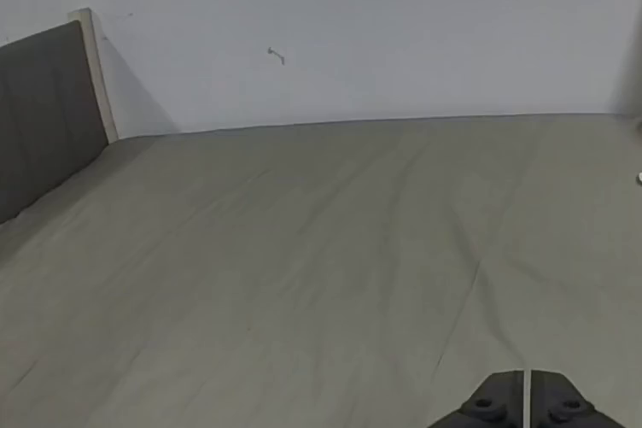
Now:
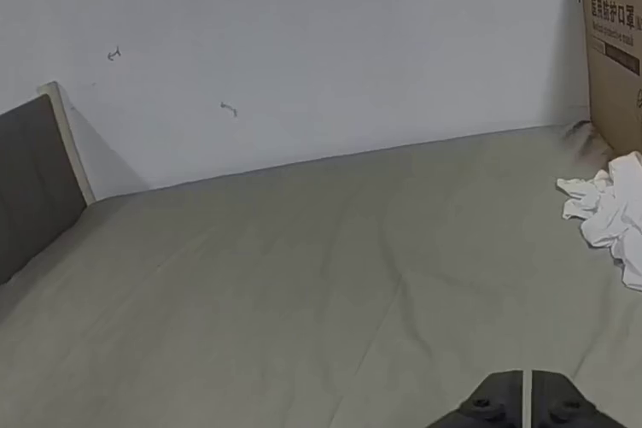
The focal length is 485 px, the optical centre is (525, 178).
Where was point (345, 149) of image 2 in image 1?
[398, 112]
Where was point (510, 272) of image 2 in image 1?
[602, 272]
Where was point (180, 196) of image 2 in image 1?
[213, 144]
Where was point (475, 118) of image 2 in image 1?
[542, 96]
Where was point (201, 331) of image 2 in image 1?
[237, 303]
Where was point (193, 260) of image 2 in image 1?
[228, 218]
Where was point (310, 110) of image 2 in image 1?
[365, 67]
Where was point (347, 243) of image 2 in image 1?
[410, 218]
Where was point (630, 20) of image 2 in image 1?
out of view
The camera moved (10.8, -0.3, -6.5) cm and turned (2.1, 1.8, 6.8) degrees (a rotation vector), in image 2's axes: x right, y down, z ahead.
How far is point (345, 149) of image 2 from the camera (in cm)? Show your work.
Same point in image 1: (398, 112)
Lens distortion: too large to triangulate
Depth by eye ≈ 119.0 cm
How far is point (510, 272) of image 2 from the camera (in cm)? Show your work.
Same point in image 1: (602, 272)
Lens distortion: small
Without the rotation = (602, 272) rotated by (-2.1, -1.8, -6.8) degrees = (599, 281)
Disparity in x = 599 - 510 = 89 px
Pixels from centre = 599 - 525 = 74 px
Depth = (focal length · move right - pixels from centre · move ahead) / disparity = (485 · 10.8 - 74 · (-6.5)) / 89 = (5238 - (-481)) / 89 = 5719 / 89 = 64.3 cm
